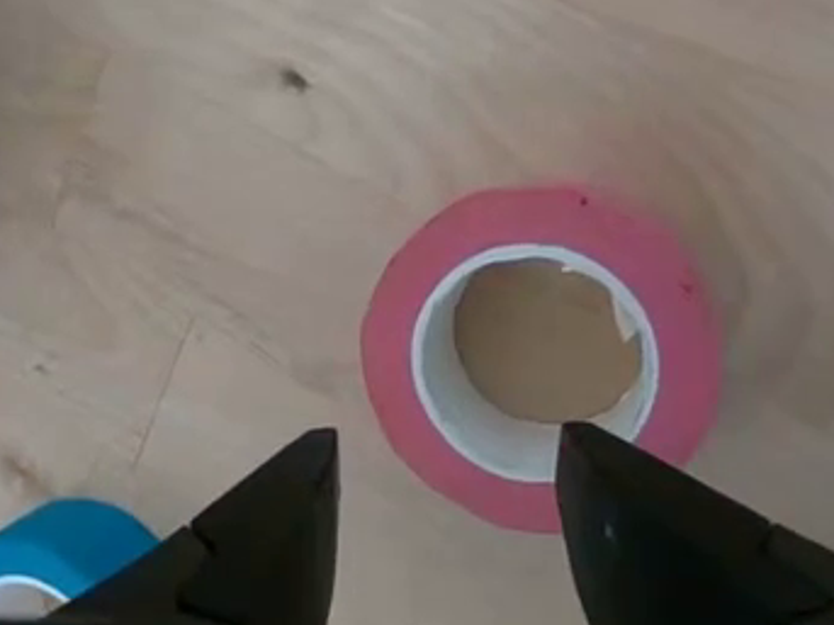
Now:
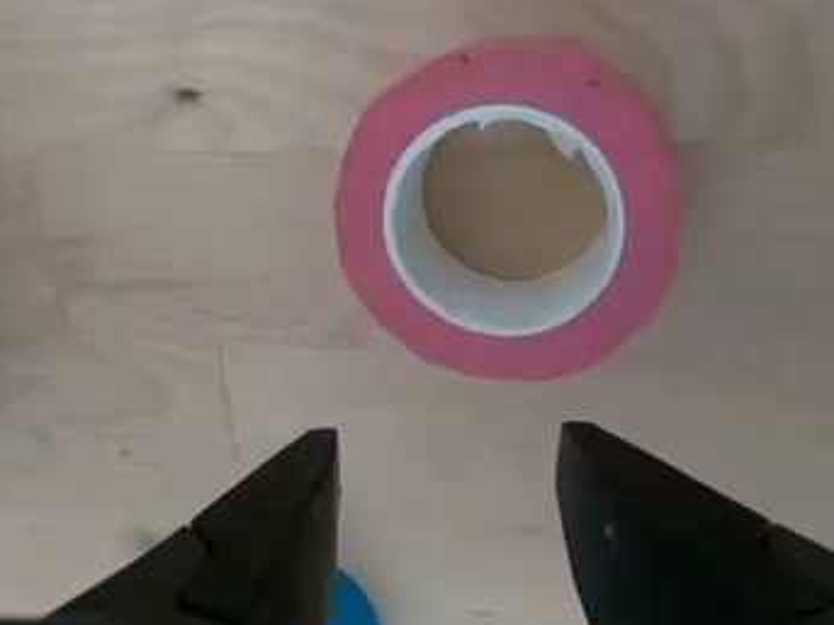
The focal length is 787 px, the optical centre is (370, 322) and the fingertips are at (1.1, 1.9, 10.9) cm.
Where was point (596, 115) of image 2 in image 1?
[671, 314]
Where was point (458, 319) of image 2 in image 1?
[443, 427]
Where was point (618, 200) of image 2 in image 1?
[652, 400]
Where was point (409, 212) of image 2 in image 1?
[448, 306]
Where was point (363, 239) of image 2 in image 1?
[397, 308]
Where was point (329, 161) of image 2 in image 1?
[398, 217]
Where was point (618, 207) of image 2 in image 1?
[648, 407]
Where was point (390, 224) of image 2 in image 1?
[429, 309]
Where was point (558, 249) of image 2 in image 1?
[561, 406]
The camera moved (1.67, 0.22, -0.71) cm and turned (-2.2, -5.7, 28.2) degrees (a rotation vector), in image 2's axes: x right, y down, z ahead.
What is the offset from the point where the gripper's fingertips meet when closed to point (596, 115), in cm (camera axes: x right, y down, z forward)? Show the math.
In image 1: (671, 314)
Lens distortion: small
Without the rotation = (671, 314) rotated by (2.2, 5.7, -28.2) degrees = (714, 116)
Parallax in x = 714 - 596 = 118 px
Pixels from centre = 714 - 370 = 344 px
Depth = (focal length * move right - pixels from centre * move ahead) / parallax = (787 * 1.67 - 344 * (-0.71)) / 118 = (1314.29 - (-244.24)) / 118 = 1558.53 / 118 = 13.2 cm
Right of the camera = (x - centre x) * depth / focal length = (596 - 370) * 13.2 / 787 = 3.8 cm
Down from the camera = (y - centre y) * depth / focal length = (115 - 322) * 13.2 / 787 = -3.5 cm
Offset = (right, down, depth) - fingertips = (3.8, -3.5, 13.2) - (1.1, 1.9, 10.9) = (2.7, -5.4, 2.3) cm
Between the fingers? no
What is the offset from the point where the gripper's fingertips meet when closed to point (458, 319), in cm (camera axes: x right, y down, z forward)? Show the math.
In image 1: (443, 427)
Lens distortion: small
Without the rotation = (443, 427) rotated by (2.2, 5.7, -28.2) degrees = (554, 333)
Parallax in x = 554 - 458 = 96 px
Pixels from centre = 554 - 370 = 184 px
Depth = (focal length * move right - pixels from centre * move ahead) / parallax = (787 * 1.67 - 184 * (-0.71)) / 96 = (1314.29 - (-130.64)) / 96 = 1444.93 / 96 = 15.1 cm
Right of the camera = (x - centre x) * depth / focal length = (458 - 370) * 15.1 / 787 = 1.7 cm
Down from the camera = (y - centre y) * depth / focal length = (319 - 322) * 15.1 / 787 = -0.1 cm
Offset = (right, down, depth) - fingertips = (1.7, -0.1, 15.1) - (1.1, 1.9, 10.9) = (0.6, -2.0, 4.2) cm
Between the fingers? no
